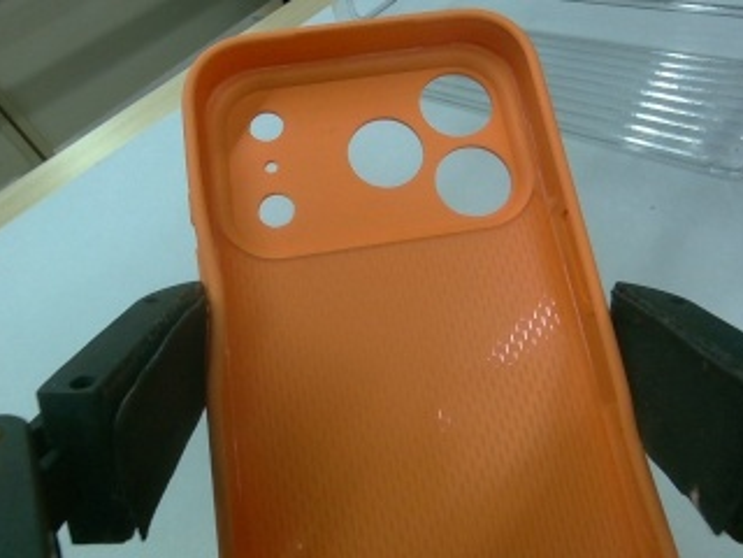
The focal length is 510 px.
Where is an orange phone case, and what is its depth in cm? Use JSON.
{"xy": [423, 435], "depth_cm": 8.7}
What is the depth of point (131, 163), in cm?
35.7
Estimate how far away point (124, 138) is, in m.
0.43
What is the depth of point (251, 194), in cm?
9.9
